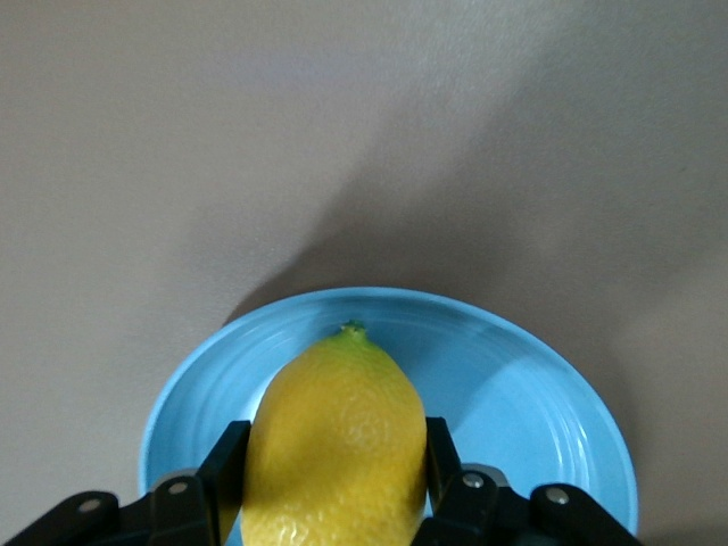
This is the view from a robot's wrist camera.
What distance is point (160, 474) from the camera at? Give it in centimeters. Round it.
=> 17
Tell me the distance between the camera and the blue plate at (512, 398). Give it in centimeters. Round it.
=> 17
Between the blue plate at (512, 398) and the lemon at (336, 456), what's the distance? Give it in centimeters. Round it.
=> 8
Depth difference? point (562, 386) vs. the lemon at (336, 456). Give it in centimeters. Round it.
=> 4
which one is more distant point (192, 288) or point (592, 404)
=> point (192, 288)
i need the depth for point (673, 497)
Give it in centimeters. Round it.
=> 19
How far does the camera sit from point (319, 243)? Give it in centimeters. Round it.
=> 17
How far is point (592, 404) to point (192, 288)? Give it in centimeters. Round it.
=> 16
